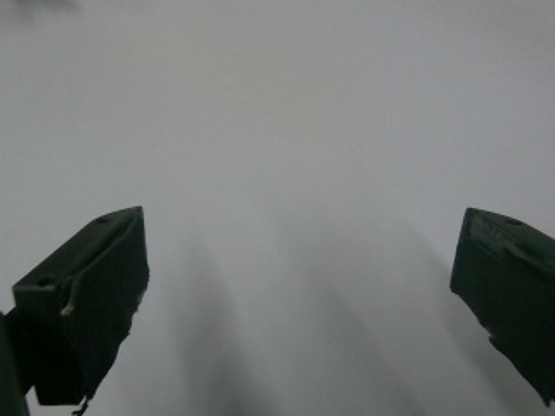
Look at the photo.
Is point (278,44) located more distant from the camera compared to point (212,382)?
Options: No | Yes
=> Yes
Length of the straight line joining point (387,104) and point (361,366)?
Options: 0.056 metres | 0.089 metres | 0.141 metres | 0.035 metres
=> 0.141 metres
What's the distance to point (54,233) from the camera position?
Options: 0.278 metres | 0.876 metres | 0.493 metres | 0.156 metres
=> 0.156 metres
Say whether point (97,54) is located less than 0.1 metres from the camera that shot this.
Options: Yes | No
=> No
Which is the closer of the two, point (361,366) or point (382,227)?
Options: point (361,366) | point (382,227)
=> point (361,366)
Camera distance of point (387,104)?
Options: 0.209 metres | 0.342 metres
=> 0.209 metres
How much is the distance from point (97,54) to point (54,233)?
Options: 0.051 metres | 0.086 metres | 0.146 metres | 0.030 metres
=> 0.146 metres
